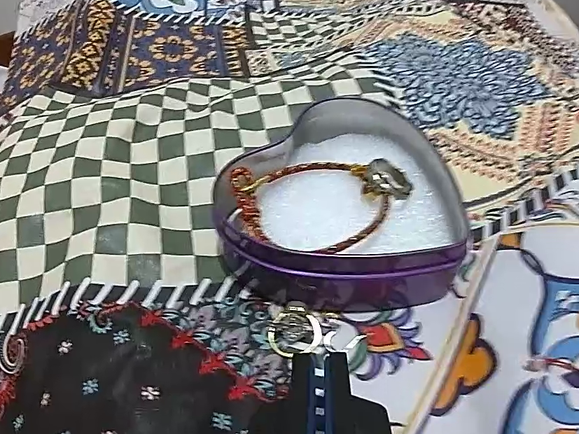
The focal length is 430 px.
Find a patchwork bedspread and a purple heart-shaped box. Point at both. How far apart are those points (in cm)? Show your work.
Patchwork bedspread: at (82, 339), depth ≈ 14.5 cm
Purple heart-shaped box: at (351, 282), depth ≈ 15.6 cm
Gap across the image ≈ 10.5 cm
Depth gap = 15.6 - 14.5 = 1.1 cm
Distance = sqrt(gap across the image^2 + depth gap^2) = sqrt(10.5^2 + 1.1^2) = 10.6 cm
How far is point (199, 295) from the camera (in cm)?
16.9
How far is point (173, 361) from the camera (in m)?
0.146
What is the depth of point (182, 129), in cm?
21.4
